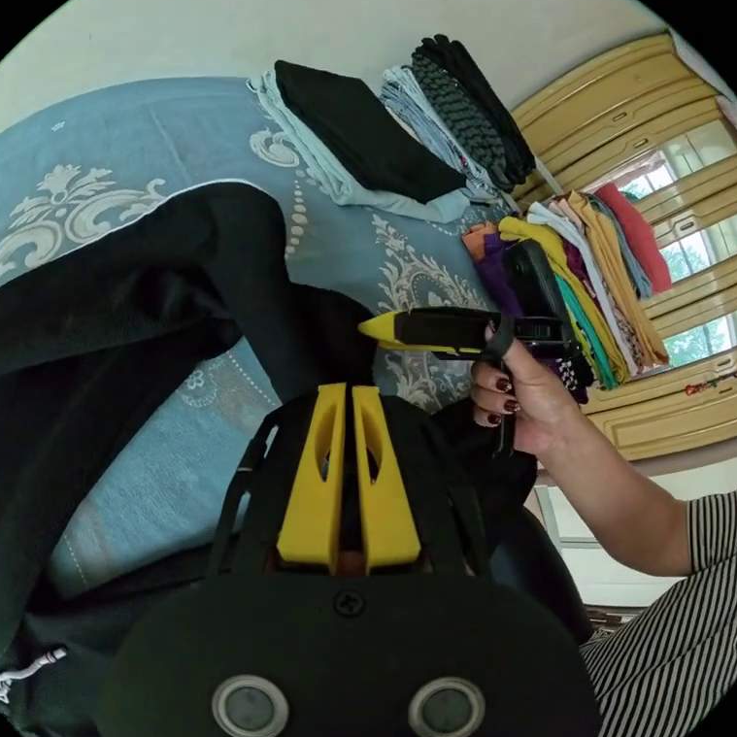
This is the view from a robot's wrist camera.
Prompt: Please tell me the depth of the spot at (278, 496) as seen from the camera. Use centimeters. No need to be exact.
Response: 7 cm.

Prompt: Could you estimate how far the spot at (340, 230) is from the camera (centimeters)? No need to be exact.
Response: 38 cm.

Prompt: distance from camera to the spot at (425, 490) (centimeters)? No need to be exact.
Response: 8 cm.

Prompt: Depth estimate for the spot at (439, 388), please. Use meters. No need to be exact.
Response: 0.38 m.

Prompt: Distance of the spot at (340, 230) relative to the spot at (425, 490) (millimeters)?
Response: 388 mm.

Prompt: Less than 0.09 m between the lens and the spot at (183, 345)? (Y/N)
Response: N.

